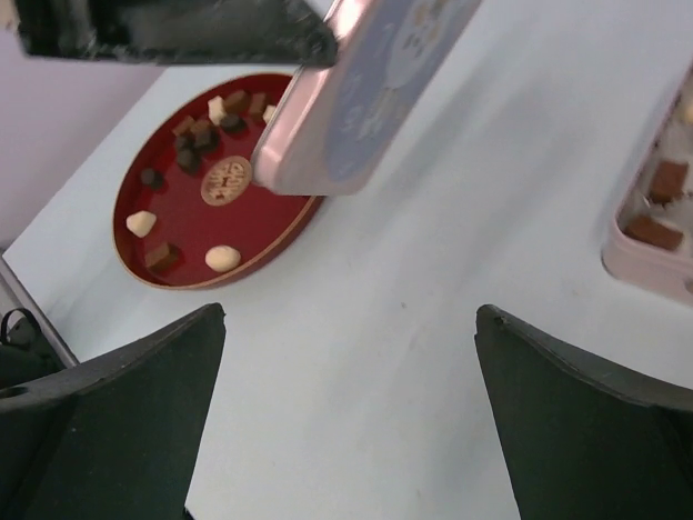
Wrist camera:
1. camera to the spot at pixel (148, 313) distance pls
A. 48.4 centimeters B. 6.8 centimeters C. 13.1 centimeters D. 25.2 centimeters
A.
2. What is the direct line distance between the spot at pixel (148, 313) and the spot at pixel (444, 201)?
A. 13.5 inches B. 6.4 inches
A.
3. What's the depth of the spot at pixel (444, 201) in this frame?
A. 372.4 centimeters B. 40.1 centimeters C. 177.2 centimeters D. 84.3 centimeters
B.
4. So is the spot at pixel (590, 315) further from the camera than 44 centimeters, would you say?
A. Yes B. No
B.
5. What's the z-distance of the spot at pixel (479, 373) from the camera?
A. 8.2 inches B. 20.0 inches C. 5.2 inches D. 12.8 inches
D.
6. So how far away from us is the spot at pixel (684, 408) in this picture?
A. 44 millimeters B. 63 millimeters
B.
